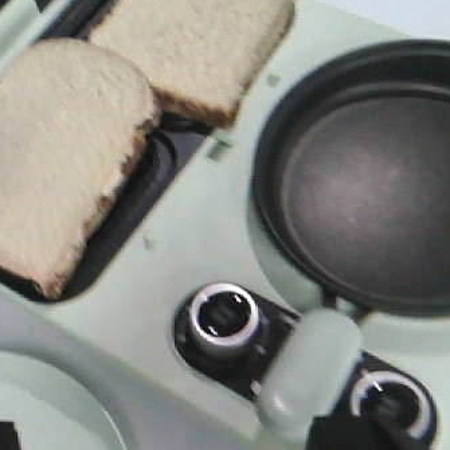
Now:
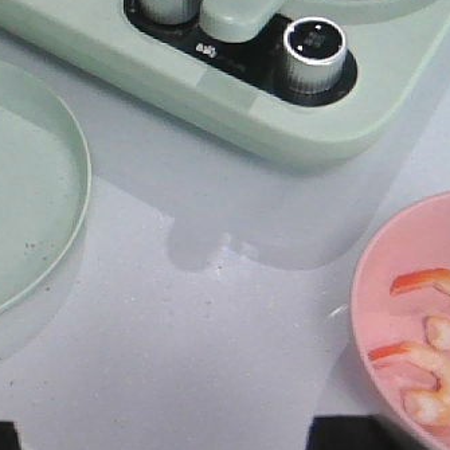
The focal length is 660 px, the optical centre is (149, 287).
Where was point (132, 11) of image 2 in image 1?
[182, 339]
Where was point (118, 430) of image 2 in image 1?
out of view
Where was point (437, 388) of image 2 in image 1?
out of view
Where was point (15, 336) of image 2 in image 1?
out of view
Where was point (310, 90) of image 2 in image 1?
out of view
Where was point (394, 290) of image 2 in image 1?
out of view
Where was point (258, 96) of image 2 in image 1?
out of view
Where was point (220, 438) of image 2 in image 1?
out of view
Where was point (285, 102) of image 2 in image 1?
out of view
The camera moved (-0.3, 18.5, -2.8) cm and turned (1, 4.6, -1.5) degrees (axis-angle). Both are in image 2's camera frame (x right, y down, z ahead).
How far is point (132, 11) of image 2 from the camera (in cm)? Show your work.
Match in image 1: (182, 339)
Lens distortion: small
Without the rotation = (182, 339) rotated by (-1, -4.6, 1.5) degrees = (127, 351)
Parallax in y = 351 − 11 = 340 px
Pixels from centre = 351 − 287 = 64 px
Depth = (focal length × move down − pixels from centre × move ahead) / parallax = (660 × 18.5 − 64 × (-2.8)) / 340 = (12210 − (-179.2)) / 340 = 12389.2 / 340 = 36.4 cm
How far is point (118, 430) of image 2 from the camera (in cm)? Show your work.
Match in image 1: out of view, so can't triangulate
Depth ≈ 33.2 cm
